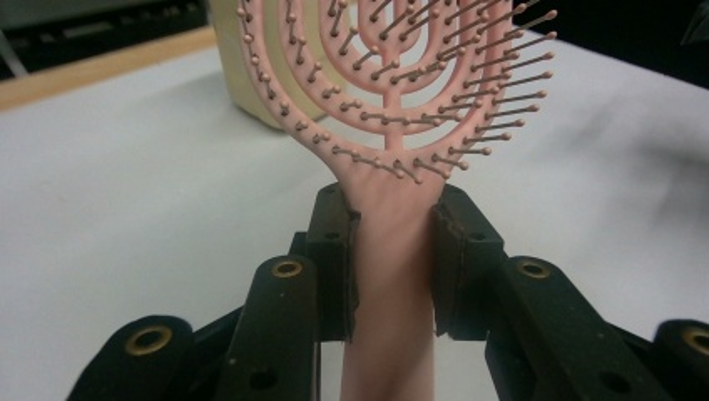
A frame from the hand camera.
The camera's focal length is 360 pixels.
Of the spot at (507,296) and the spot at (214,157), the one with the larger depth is the spot at (214,157).
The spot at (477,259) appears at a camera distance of 69 mm.
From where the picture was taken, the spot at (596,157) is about 298 mm away.
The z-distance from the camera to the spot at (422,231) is 86 mm.
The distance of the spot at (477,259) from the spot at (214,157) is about 241 mm.
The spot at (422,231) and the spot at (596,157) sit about 283 mm from each other.
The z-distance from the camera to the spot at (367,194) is 83 mm.
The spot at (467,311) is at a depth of 73 mm.
